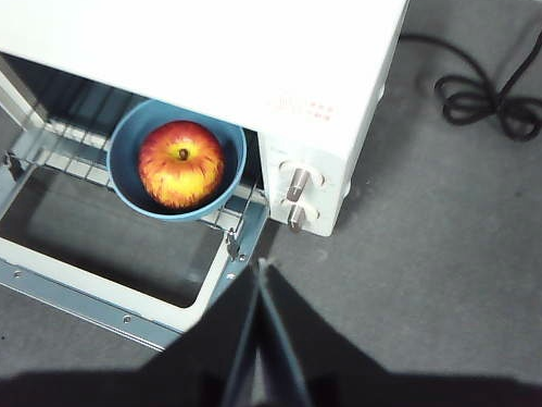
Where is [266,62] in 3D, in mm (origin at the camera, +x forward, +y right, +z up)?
(359, -3, 104)

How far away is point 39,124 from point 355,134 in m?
0.36

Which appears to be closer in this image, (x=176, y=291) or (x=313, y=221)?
(x=313, y=221)

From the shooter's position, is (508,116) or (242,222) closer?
(242,222)

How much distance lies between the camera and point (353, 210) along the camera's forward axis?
0.54 meters

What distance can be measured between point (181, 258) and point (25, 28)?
263 mm

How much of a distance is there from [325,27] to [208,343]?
1.081 feet

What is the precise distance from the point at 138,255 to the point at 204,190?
0.16 meters

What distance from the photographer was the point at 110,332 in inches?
19.45

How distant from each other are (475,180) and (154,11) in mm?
383

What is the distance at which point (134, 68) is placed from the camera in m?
0.36

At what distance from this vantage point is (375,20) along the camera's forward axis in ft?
1.23

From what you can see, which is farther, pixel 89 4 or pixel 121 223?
pixel 121 223

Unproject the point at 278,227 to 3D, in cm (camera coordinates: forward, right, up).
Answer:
(53.3, 0.8, -2.7)

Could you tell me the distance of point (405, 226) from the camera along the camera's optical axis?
20.91 inches

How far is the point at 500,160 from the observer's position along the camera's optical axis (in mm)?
560

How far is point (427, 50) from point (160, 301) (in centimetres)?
44.4

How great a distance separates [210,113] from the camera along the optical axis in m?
0.35

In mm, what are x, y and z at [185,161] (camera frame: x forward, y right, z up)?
(399, -70, 34)

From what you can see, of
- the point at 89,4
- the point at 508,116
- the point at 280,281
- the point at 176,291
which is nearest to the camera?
the point at 280,281

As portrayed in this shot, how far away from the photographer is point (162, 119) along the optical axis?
438 mm

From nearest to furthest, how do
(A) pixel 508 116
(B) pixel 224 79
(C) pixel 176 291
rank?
(B) pixel 224 79
(C) pixel 176 291
(A) pixel 508 116

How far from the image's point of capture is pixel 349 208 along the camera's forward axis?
540mm
